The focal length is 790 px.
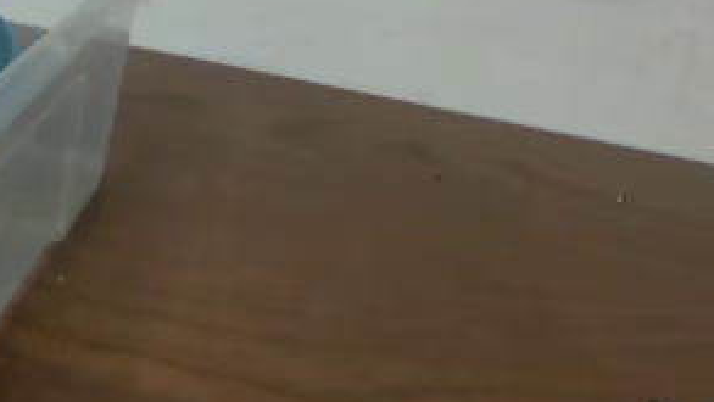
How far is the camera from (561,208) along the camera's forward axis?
1.786 ft

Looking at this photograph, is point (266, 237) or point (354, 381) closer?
point (354, 381)

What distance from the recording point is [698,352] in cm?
44.4

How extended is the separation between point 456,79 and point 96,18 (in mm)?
383

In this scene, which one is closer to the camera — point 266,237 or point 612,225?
point 266,237

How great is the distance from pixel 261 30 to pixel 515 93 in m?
0.203

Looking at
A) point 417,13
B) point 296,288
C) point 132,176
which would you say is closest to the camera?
point 296,288

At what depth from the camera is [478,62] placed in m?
0.622

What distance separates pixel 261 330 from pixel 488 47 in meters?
0.336

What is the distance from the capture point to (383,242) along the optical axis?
457 mm

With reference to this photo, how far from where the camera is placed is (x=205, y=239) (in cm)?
41.6

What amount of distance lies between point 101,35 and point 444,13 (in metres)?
0.346

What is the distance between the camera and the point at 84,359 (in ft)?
1.059

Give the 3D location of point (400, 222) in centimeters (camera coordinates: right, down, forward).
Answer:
(2.4, 1.3, 48.0)

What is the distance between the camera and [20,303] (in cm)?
34.0

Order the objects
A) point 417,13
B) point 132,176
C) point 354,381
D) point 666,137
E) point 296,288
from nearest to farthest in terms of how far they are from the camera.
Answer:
point 354,381 < point 296,288 < point 132,176 < point 417,13 < point 666,137

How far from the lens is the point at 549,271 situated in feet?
1.551

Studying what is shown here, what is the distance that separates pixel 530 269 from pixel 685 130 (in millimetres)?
261

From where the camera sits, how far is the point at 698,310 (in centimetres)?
47.6

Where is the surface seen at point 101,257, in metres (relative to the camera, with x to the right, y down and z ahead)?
(-0.128, 0.028, 0.382)

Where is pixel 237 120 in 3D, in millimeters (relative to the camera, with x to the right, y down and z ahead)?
(-84, -56, 541)

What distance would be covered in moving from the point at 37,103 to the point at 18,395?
0.126 meters
